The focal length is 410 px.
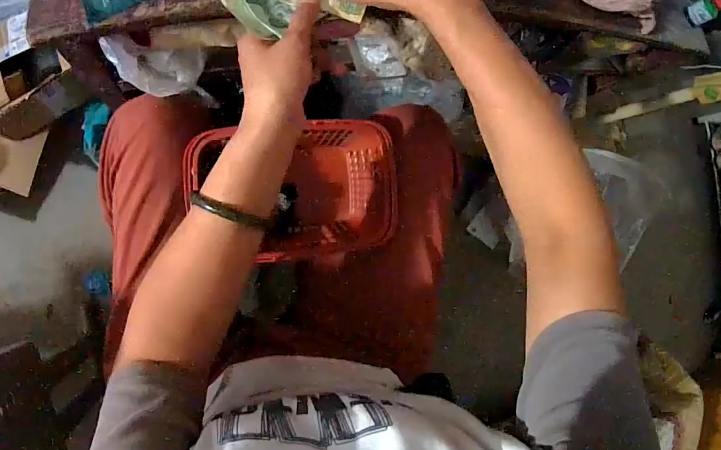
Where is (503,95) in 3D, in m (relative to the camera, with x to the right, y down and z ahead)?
(0.109, -0.095, 0.283)

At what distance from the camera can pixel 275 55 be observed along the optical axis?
10.84 inches

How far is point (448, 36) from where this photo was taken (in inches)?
11.11

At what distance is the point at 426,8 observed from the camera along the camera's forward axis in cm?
27.9

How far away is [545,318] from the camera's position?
0.27 m

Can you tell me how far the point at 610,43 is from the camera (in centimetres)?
60.2

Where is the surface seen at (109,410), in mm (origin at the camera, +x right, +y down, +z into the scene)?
(-177, 139, 232)

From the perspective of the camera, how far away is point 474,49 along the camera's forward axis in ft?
0.91

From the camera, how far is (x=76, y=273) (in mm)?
772

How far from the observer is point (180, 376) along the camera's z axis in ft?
0.88

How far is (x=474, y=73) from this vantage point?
0.29m

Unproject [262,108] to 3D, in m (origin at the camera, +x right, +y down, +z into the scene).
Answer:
(-0.069, -0.082, 0.273)
